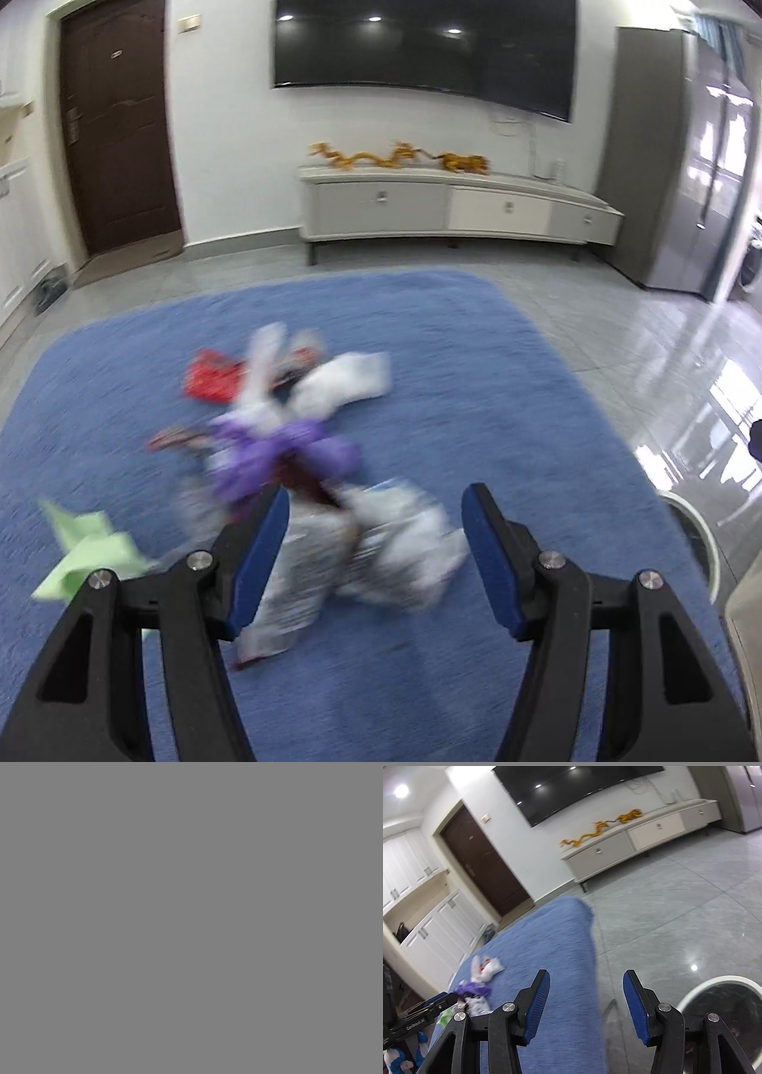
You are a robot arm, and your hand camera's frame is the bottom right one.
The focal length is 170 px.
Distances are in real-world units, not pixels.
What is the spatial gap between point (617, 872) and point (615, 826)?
46.2 centimetres

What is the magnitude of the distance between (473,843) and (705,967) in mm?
2986

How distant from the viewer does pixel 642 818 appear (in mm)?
1276

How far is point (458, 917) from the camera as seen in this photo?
2133 millimetres

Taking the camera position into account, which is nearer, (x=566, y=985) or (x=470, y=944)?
(x=566, y=985)

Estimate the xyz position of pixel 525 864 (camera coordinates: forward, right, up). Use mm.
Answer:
(1790, -519, 607)

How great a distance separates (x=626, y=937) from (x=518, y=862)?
1452 mm

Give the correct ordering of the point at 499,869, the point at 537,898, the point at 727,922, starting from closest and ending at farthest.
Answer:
the point at 727,922 → the point at 537,898 → the point at 499,869

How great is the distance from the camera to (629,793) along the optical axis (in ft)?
4.334

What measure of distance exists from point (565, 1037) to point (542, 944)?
205 mm

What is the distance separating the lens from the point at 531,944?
1.223ft

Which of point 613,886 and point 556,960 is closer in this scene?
point 556,960

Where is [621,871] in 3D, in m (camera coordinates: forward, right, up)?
(1.567, 0.468, 0.469)

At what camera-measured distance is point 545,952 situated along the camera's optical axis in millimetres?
318

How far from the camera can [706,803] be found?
3.383 ft

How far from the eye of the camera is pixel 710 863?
91.5cm

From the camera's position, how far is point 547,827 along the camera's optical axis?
5.088 feet

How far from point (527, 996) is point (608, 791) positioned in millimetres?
1840

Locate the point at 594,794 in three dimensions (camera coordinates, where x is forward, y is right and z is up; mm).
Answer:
(1346, 181, 1230)

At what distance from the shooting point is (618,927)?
0.984 metres

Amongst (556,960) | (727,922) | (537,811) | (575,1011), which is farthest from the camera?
(537,811)

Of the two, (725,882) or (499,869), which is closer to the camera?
(725,882)

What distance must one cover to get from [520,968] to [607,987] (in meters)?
0.508
